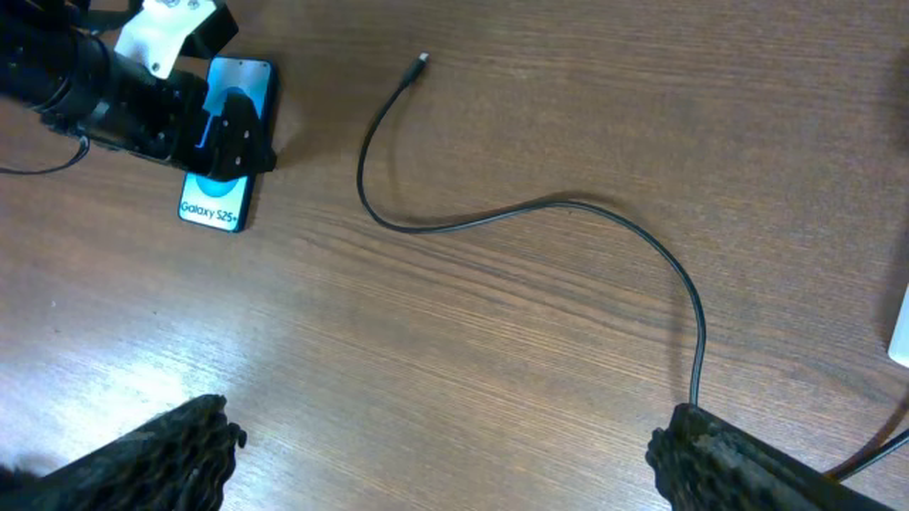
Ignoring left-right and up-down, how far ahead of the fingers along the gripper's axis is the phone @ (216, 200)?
0.332 meters

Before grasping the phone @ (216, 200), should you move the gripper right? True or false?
false

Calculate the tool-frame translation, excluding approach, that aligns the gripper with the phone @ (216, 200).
left by 0.218 meters; down by 0.060 meters

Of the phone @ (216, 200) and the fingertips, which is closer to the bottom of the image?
the fingertips

